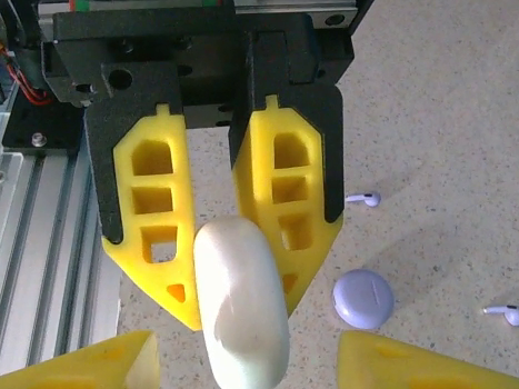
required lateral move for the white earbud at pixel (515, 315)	right
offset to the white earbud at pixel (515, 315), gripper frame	9.0 inches to the right / 7.2 inches down / 8.4 inches forward
